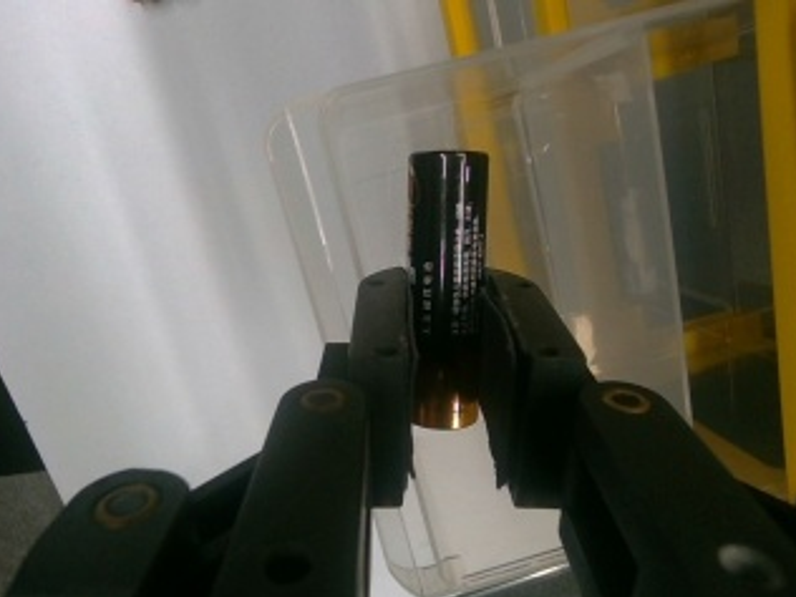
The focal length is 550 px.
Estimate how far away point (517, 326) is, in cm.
8.8
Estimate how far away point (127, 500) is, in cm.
5.8
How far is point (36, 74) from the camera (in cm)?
26.5
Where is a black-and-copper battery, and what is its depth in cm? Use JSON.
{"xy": [447, 172], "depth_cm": 9.9}
